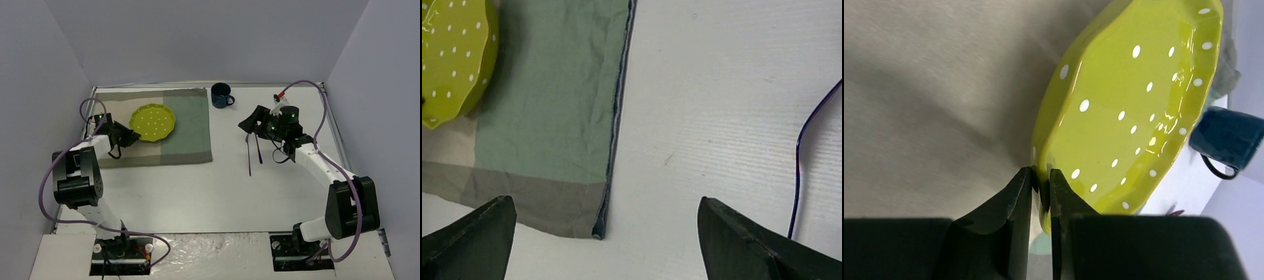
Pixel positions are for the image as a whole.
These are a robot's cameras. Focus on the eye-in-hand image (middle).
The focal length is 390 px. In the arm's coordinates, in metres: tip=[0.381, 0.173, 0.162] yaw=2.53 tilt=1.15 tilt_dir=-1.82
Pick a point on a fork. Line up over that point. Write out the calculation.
Fork: at (797, 161)
Where the gripper would land: (750, 209)
Offset right in the image ≈ 0.033 m
Offset up in the image ≈ 0.031 m
Image right, in the arm's axes = (cos(yaw), sin(yaw)) = (cos(2.53), sin(2.53)) = (-0.819, 0.574)
Image up, in the arm's axes = (-sin(yaw), cos(yaw)) = (-0.574, -0.819)
Move = offset right × image right + offset up × image up = 0.033 × (-0.819, 0.574) + 0.031 × (-0.574, -0.819) = (-0.045, -0.006) m
Goal = tip + move = (0.381, 0.173) + (-0.045, -0.006) = (0.336, 0.167) m
Distance to move = √((-0.045)² + (-0.006)²) = 0.045 m
Lined up already (within 0.02 m)? 0.045 ≥ 0.02, so no
